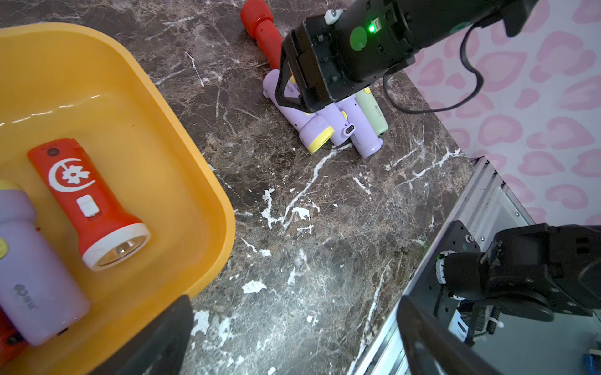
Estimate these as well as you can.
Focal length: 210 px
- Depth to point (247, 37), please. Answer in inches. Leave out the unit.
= 13.3
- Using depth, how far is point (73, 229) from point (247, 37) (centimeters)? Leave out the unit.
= 32.6
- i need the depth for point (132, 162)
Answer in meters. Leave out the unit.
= 0.230
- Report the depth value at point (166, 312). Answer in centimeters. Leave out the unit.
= 8.0
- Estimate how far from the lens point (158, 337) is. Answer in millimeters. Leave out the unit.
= 72
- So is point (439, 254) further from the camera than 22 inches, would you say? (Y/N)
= N
